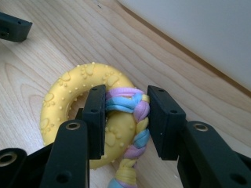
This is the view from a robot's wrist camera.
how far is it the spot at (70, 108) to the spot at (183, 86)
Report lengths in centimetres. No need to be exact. The distance is about 9 centimetres.
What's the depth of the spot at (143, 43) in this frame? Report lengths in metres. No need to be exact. Looks like 0.15 metres.
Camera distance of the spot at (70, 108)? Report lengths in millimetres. 122 millimetres or so.
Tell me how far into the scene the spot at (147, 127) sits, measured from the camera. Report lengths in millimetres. It's 97 millimetres away.
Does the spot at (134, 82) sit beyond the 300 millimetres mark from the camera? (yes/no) no
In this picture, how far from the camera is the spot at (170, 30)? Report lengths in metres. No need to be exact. 0.13 metres or so.
